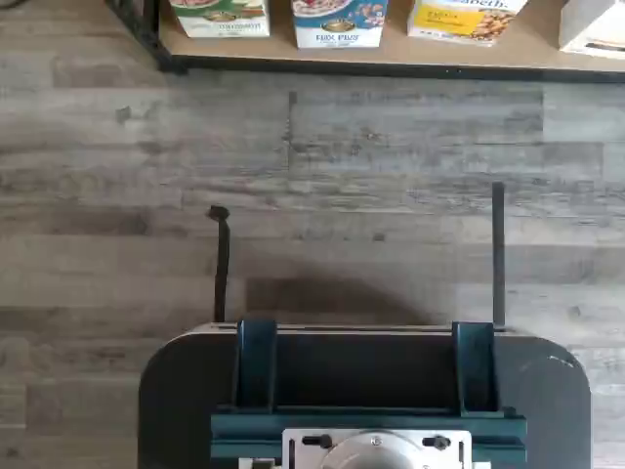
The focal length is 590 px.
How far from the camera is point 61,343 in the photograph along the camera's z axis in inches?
39.25

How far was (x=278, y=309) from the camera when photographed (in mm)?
988

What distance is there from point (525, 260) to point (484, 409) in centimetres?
42.2

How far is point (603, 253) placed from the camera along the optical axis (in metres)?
0.975

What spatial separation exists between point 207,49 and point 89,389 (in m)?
0.590

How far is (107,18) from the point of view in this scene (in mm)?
1001

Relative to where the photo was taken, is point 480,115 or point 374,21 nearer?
point 374,21

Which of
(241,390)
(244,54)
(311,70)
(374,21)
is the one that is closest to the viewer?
(241,390)

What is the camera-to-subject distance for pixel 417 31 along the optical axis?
887mm

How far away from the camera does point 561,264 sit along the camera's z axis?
0.976m

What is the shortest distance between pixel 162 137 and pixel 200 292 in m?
0.269

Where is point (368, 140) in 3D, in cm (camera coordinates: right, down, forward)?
(8.0, -17.6, 98.5)

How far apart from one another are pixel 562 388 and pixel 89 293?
2.444 feet

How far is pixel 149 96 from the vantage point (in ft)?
3.270

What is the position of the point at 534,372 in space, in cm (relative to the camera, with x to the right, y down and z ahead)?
(23.5, 14.0, 65.1)

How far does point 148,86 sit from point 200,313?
391 millimetres

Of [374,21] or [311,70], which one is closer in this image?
[374,21]

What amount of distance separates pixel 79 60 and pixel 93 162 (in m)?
0.175

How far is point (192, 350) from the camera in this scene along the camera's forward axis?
64.6 centimetres

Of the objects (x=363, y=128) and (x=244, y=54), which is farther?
(x=363, y=128)

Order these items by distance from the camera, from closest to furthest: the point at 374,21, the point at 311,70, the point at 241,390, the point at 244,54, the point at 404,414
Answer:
the point at 404,414 → the point at 241,390 → the point at 374,21 → the point at 244,54 → the point at 311,70

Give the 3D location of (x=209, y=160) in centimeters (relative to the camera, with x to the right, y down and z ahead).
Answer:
(-18.8, -14.2, 99.2)

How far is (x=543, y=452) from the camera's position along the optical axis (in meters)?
0.647
